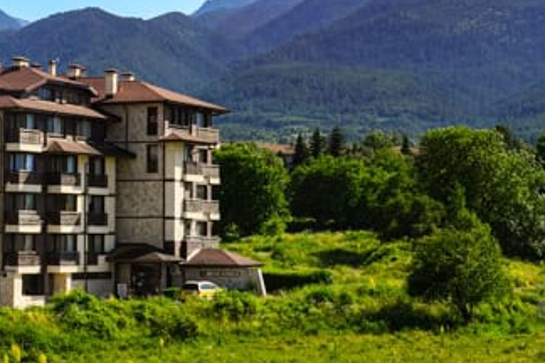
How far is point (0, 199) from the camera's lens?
59780 millimetres

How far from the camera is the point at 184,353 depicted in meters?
46.5

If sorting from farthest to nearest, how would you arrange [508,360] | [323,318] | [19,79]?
[19,79]
[323,318]
[508,360]

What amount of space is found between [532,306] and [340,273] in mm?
14542

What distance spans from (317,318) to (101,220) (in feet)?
56.1

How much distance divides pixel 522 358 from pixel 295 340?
35.6 feet

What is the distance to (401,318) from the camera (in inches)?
2111

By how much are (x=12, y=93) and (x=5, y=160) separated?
3944 millimetres

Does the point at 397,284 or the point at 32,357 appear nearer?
the point at 32,357

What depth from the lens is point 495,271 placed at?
176 ft

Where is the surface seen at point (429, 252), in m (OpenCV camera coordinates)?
(7.93, 3.59, 54.81)

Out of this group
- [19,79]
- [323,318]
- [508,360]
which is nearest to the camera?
[508,360]

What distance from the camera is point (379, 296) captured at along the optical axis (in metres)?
58.4

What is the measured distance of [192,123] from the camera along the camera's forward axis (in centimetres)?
6790

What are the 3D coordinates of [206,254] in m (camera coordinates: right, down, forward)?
(-3.87, 4.27, 64.13)

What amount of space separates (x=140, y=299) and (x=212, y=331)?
19.7 ft

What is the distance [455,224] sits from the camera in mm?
75108

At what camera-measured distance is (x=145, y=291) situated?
65383 millimetres

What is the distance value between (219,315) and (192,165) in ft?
52.0

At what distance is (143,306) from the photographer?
52.4 metres

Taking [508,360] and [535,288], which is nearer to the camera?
[508,360]

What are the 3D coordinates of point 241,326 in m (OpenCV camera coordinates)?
(-1.46, 6.86, 51.91)

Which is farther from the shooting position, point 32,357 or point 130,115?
point 130,115
